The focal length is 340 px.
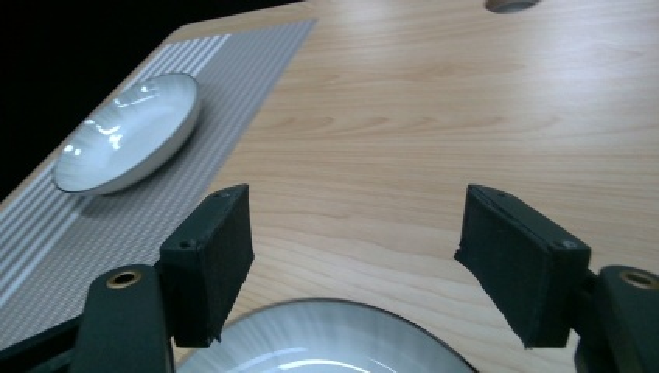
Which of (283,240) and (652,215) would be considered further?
(283,240)

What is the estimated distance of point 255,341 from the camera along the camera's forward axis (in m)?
0.16

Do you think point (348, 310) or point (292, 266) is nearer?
point (348, 310)

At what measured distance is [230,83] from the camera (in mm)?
408

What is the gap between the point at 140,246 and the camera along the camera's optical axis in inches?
11.13

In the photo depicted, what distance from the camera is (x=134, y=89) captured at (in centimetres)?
42.0

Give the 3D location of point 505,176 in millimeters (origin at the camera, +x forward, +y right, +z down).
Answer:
(208, 110, -6)

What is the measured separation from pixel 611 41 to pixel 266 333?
1.004 feet

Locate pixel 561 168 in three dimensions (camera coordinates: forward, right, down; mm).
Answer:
(199, 138, -10)

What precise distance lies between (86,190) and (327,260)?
0.25m

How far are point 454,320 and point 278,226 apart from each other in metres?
0.13

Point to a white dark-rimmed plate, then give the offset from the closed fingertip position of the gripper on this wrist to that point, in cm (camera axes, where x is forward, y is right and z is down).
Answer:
(129, 131), offset (30.5, -25.6, -7.5)

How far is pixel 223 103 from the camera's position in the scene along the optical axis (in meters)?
0.38

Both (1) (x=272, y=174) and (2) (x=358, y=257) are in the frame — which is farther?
(1) (x=272, y=174)

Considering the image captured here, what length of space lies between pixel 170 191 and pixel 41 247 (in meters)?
0.15

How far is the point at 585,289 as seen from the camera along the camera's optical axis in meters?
0.07

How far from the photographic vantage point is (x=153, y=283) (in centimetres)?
6.3

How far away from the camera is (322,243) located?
224mm
